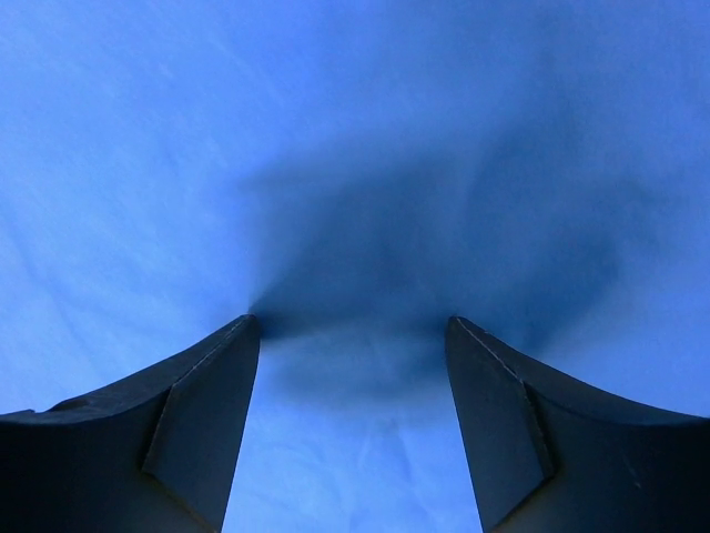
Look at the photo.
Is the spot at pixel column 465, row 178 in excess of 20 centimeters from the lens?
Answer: No
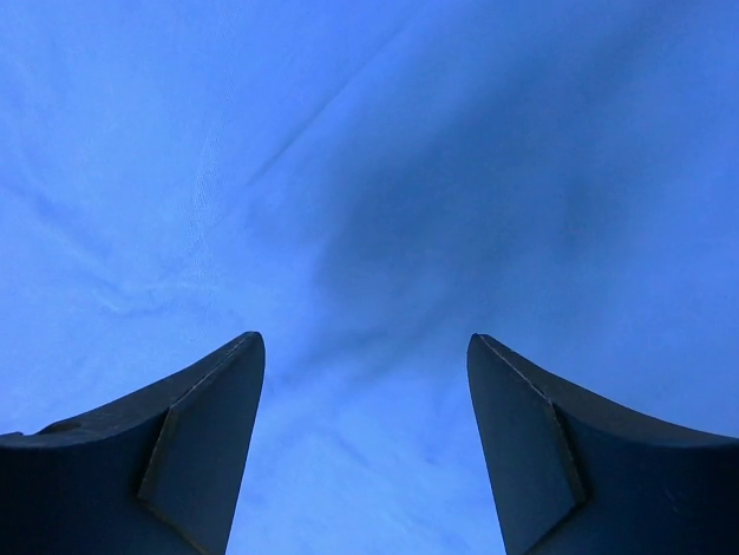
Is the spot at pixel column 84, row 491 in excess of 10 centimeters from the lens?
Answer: No
